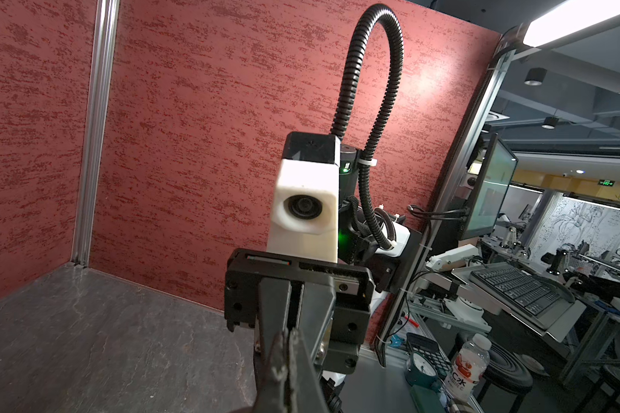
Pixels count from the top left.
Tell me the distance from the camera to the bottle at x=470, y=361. About 69.8 centimetres from the camera.
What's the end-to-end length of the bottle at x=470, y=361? I'd guess 17.9 centimetres.
